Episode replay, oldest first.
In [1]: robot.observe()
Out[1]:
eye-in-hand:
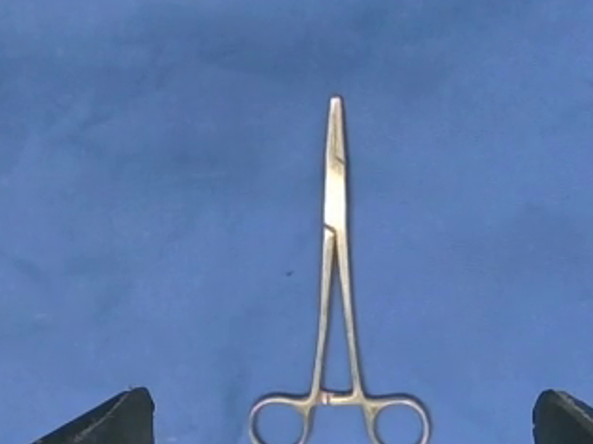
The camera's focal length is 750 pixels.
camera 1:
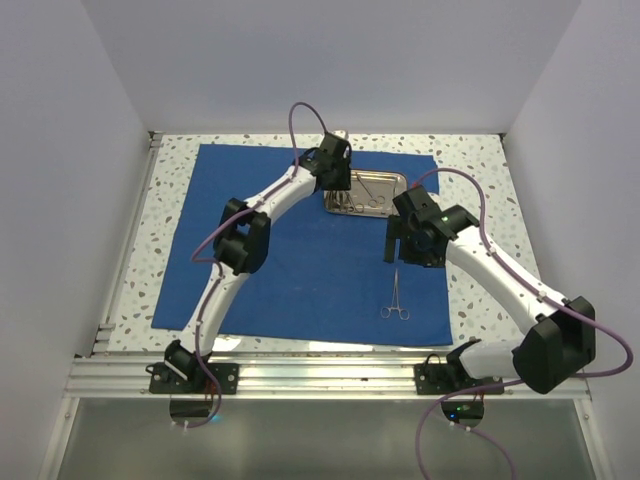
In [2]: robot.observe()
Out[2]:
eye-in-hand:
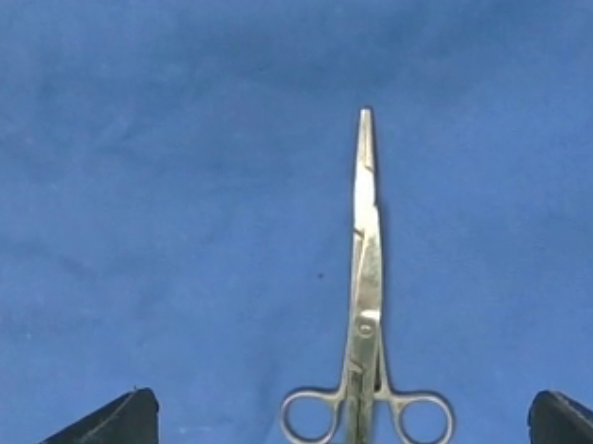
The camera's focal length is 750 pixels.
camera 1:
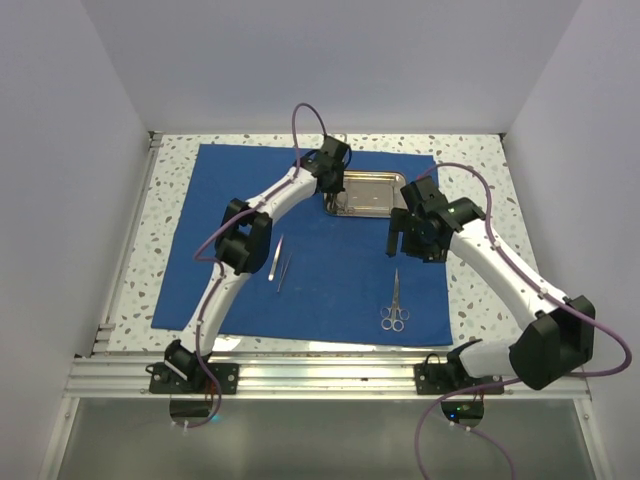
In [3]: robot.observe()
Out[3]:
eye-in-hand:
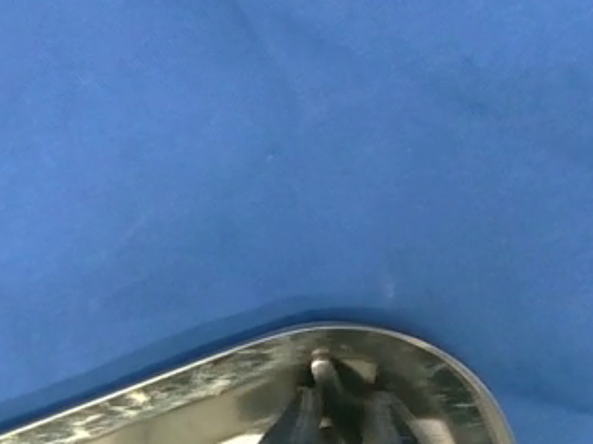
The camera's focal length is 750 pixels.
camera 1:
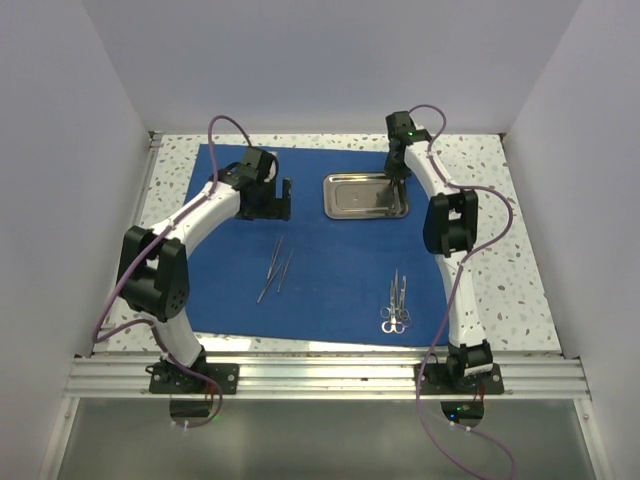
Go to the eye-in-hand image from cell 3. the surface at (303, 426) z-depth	4.6 inches
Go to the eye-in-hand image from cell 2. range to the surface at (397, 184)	10.2 inches
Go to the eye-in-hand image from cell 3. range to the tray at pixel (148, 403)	5.8 inches
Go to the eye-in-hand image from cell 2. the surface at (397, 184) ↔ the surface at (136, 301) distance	4.3 inches
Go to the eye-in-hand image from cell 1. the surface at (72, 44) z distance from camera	9.5 inches
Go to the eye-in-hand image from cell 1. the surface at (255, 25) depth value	9.3 inches
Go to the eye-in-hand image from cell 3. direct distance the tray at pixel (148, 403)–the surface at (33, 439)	1.0 inches
